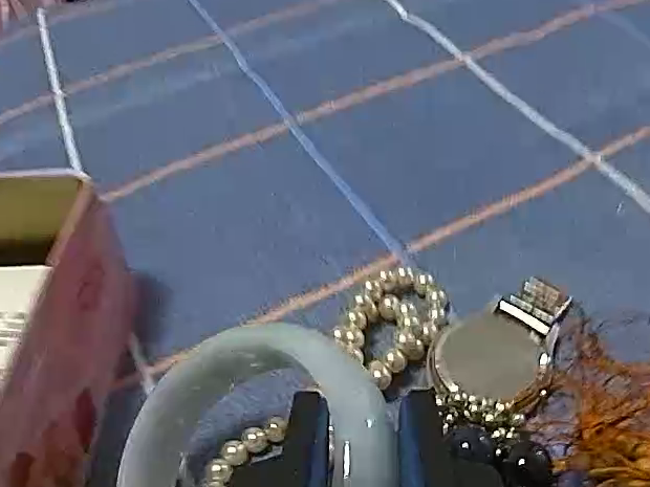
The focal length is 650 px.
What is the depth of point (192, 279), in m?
0.214
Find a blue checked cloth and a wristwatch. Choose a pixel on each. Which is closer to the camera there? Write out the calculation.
Blue checked cloth: at (278, 125), depth ≈ 26.9 cm
Wristwatch: at (494, 361), depth ≈ 17.5 cm
Depths: 17.5 < 26.9
Closer: wristwatch
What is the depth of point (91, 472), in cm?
16.2
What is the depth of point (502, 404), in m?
0.161
